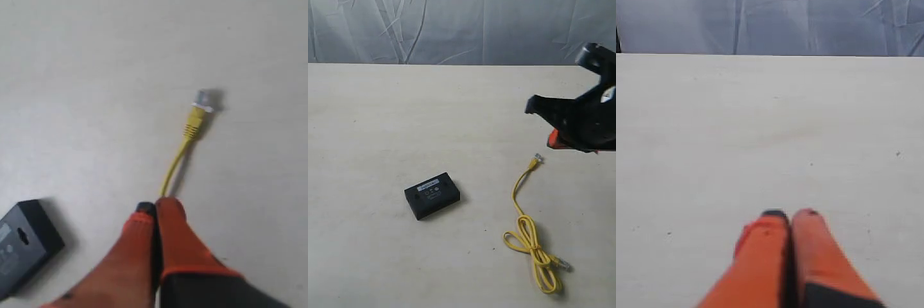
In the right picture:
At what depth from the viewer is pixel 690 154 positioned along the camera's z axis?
49.6cm

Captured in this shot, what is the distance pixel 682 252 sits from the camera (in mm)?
389

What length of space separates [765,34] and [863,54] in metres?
0.16

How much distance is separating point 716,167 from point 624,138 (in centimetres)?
11.4

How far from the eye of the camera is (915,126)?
52.2 cm

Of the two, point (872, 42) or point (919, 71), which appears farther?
point (872, 42)

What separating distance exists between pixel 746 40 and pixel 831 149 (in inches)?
14.75

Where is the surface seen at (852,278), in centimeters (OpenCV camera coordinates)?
(1.4, 2.1, 8.9)

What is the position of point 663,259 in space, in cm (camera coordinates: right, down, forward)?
(-7.7, 7.6, 38.4)

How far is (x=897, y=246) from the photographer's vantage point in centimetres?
38.4

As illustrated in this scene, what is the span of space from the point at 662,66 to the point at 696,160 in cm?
23.3

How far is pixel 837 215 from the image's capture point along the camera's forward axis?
415mm

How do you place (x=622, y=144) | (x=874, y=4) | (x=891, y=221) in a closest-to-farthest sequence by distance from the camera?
(x=891, y=221), (x=622, y=144), (x=874, y=4)

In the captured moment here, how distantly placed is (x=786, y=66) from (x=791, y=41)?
16.5 centimetres

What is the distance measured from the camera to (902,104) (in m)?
0.56

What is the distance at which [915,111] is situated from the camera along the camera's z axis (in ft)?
1.80

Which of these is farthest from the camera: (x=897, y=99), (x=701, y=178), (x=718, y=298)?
(x=897, y=99)

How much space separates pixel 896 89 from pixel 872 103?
4.5cm

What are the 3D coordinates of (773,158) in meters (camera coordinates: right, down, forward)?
(0.003, 0.004, 0.484)

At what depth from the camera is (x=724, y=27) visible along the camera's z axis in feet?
2.62

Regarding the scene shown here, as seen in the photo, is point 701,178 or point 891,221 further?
point 701,178

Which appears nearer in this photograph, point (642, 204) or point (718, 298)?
point (718, 298)

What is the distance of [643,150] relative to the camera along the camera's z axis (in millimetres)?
502
